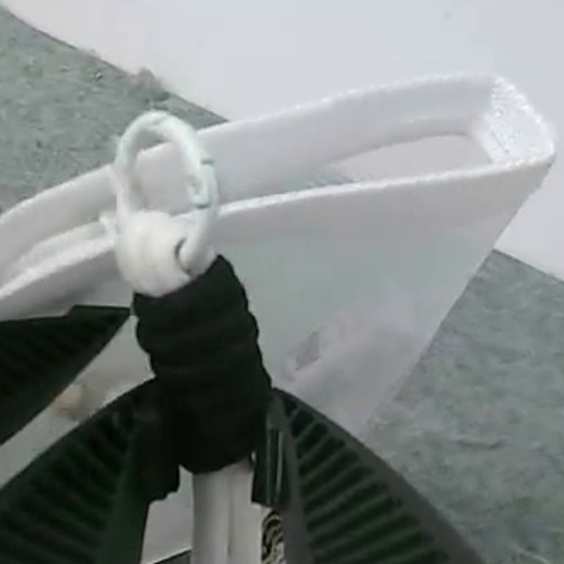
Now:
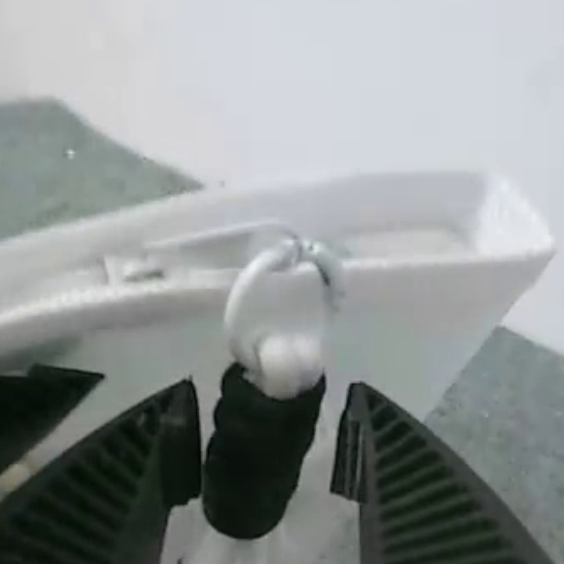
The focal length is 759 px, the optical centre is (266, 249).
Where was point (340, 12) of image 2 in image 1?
out of view
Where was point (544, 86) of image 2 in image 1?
out of view
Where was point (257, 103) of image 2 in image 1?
out of view
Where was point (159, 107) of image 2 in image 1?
out of view
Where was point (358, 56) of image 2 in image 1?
out of view
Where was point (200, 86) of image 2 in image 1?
out of view
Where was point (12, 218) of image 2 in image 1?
out of view
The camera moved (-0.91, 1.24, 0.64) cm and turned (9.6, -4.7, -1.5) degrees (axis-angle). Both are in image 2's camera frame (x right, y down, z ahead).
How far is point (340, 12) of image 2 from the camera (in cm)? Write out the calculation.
Same point in image 1: out of view, so can't triangulate
Estimated depth ≈ 52.1 cm
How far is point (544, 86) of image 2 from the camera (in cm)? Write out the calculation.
Same point in image 1: out of view, so can't triangulate
Estimated depth ≈ 45.3 cm
